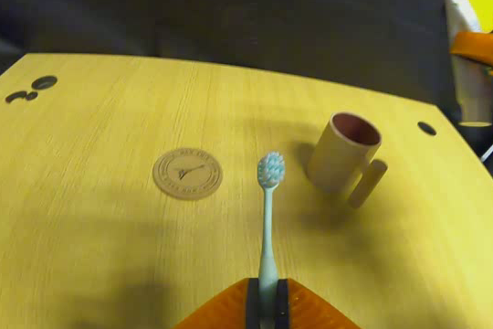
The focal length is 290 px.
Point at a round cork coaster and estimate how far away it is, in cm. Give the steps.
Location: (187, 173)
Endpoints: (152, 174), (222, 174)
Apparent size = 222 - 152 = 70 px
True size ~ 9.4 cm
Depth = focal length * true size / apparent size = 290 * 9.4 / 70 = 38.9 cm
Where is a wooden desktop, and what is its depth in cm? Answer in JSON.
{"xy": [53, 231], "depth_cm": 24.8}
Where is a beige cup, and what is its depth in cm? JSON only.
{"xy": [341, 154], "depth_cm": 37.5}
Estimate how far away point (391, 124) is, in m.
0.642
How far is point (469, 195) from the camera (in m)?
0.534
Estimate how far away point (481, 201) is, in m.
0.531
